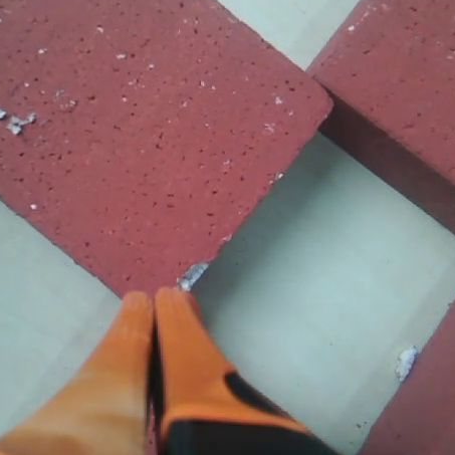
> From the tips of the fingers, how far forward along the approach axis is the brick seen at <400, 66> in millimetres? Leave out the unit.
109
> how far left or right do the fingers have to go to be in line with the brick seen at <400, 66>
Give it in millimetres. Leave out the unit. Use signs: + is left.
-101
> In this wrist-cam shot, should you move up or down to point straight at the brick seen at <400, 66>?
up
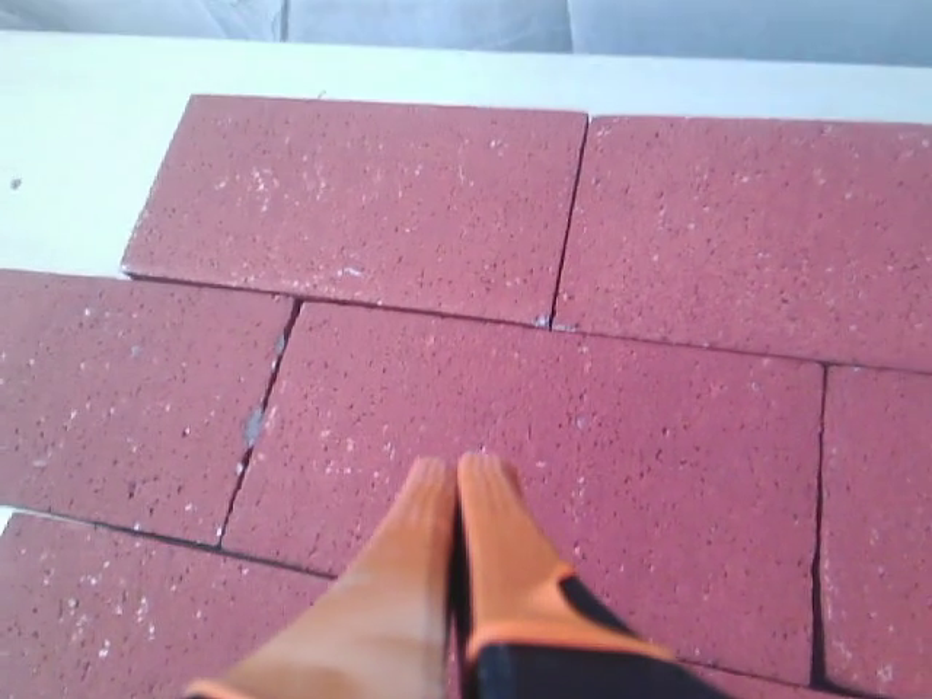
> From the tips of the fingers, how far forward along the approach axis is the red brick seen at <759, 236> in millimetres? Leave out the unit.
207
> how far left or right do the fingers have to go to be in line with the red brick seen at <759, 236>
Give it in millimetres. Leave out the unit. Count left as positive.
-132
